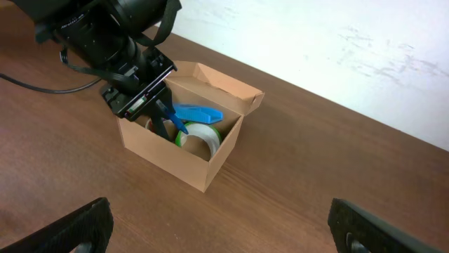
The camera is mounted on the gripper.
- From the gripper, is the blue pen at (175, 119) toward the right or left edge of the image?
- left
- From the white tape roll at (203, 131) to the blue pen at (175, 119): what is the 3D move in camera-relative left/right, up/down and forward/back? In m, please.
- left: 0.04 m, up: 0.02 m and back: 0.06 m
